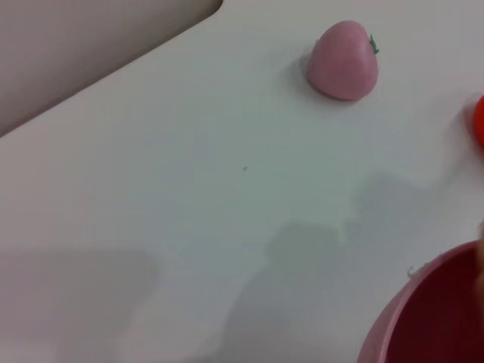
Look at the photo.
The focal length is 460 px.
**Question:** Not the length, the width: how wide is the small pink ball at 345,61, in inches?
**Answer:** 2.3 inches

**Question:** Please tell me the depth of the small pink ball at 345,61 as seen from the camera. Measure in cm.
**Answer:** 38.0 centimeters

